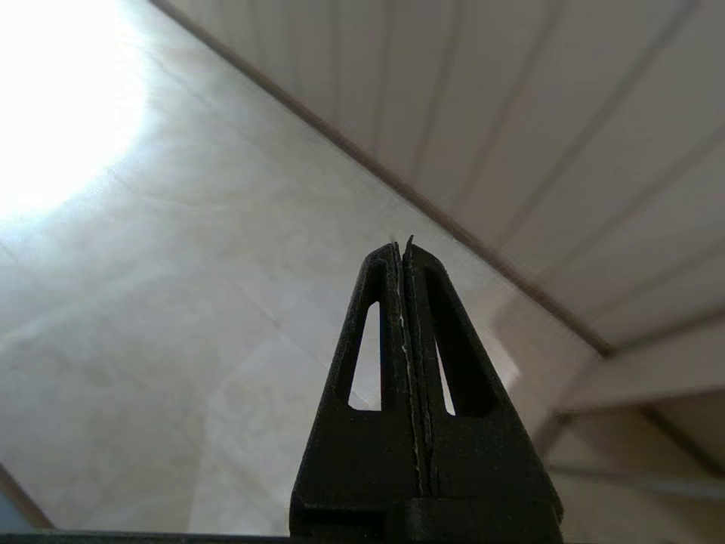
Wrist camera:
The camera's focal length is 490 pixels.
The camera is separated from the surface at (29, 60) by 1.326 m.
The camera is separated from the surface at (176, 277) by 1.116 m.
The camera is separated from the surface at (197, 173) by 1.206 m.
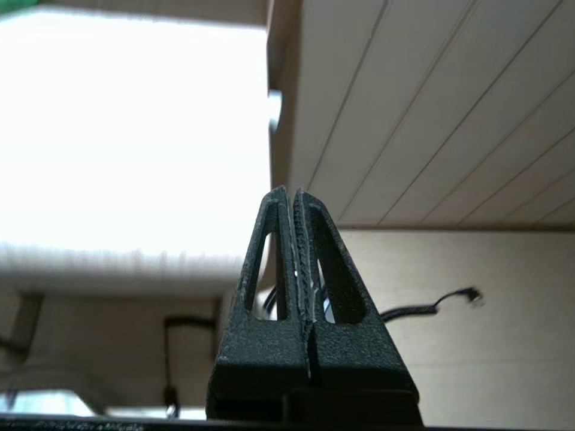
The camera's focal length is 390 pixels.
The camera is separated from the surface at (513, 236) by 1.281 m.
The camera is separated from the surface at (387, 257) by 1.158 m.
The camera is separated from the surface at (463, 245) by 1.241 m.
